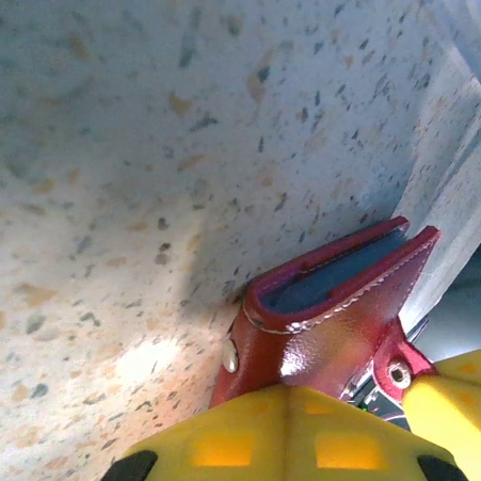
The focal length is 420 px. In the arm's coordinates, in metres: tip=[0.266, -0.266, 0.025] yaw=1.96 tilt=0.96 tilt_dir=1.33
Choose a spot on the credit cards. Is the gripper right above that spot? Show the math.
Credit cards: at (335, 274)
Where the gripper would land: (233, 361)
Gap right in the image ≈ 0.028 m
Gap up in the image ≈ 0.016 m
Image right, in the arm's axes = (cos(yaw), sin(yaw)) = (cos(1.96), sin(1.96)) = (-0.379, 0.925)
Image up, in the arm's axes = (-sin(yaw), cos(yaw)) = (-0.925, -0.379)
Move = gap right × image right + gap up × image up = 0.028 × (-0.379, 0.925) + 0.016 × (-0.925, -0.379) = (-0.025, 0.020) m
Goal = tip + move = (0.266, -0.266) + (-0.025, 0.020) = (0.241, -0.246) m
Distance to move = √((-0.025)² + 0.020²) = 0.032 m
Lined up (within 0.02 m)? 0.032 ≥ 0.02, so no
